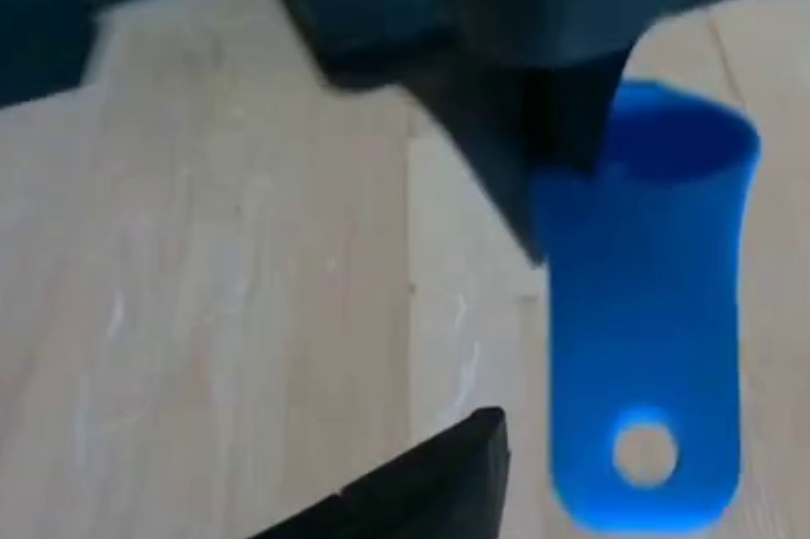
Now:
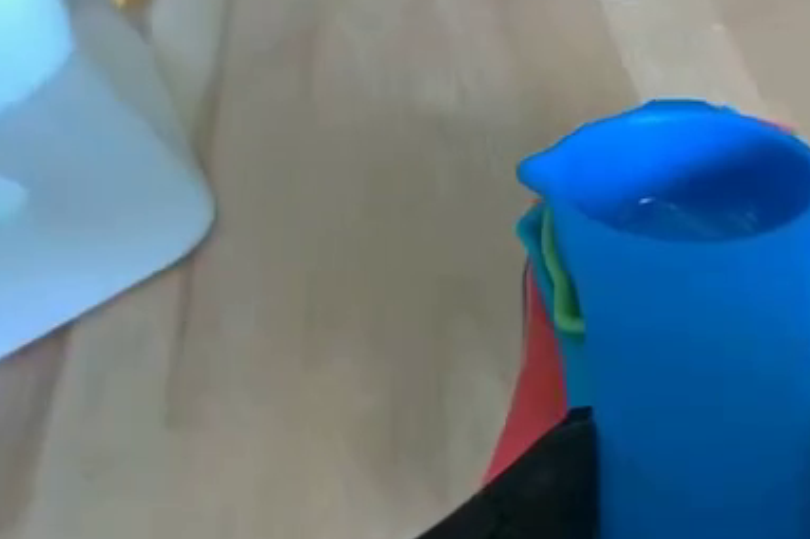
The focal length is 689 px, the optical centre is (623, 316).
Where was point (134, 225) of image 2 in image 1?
out of view
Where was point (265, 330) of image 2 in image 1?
out of view
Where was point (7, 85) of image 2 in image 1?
out of view
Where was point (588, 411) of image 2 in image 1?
on the gripper
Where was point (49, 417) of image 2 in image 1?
out of view
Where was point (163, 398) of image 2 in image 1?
out of view
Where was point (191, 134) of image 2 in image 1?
out of view
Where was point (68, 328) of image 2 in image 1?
out of view
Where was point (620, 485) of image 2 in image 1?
moved
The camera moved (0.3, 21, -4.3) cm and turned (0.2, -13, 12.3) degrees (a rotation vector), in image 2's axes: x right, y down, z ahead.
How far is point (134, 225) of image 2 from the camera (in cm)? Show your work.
Same point in image 1: out of view, so can't triangulate
Estimated depth ≈ 25.1 cm
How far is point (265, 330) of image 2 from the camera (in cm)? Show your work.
Same point in image 1: out of view, so can't triangulate
Estimated depth ≈ 24.7 cm
